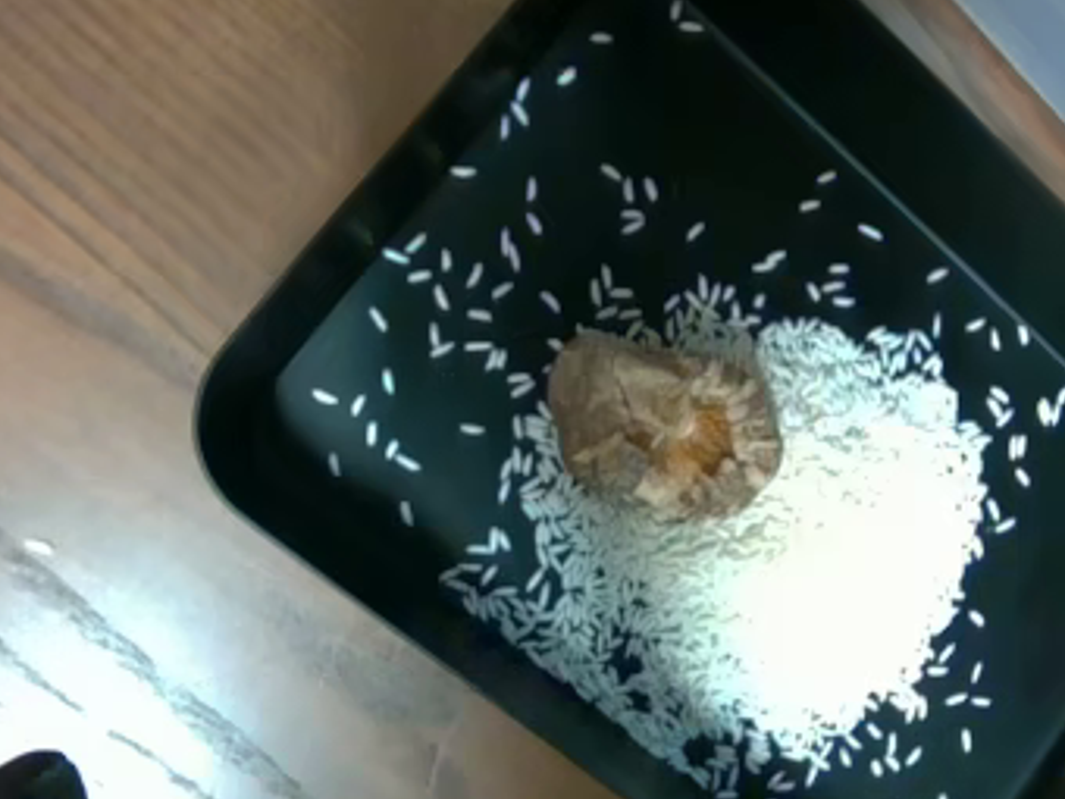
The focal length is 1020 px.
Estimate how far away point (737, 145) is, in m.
0.28
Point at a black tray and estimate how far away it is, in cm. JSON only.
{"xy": [747, 89], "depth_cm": 28.3}
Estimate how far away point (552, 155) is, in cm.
27.2
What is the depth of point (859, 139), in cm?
28.6
